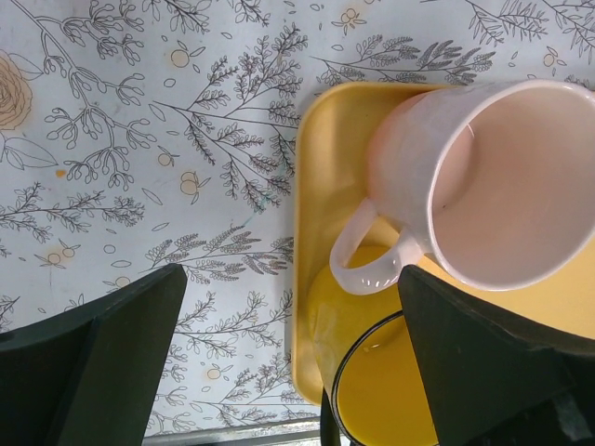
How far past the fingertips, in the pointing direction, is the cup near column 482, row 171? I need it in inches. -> 3.4
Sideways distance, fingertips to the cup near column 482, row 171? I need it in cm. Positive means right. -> 11.7
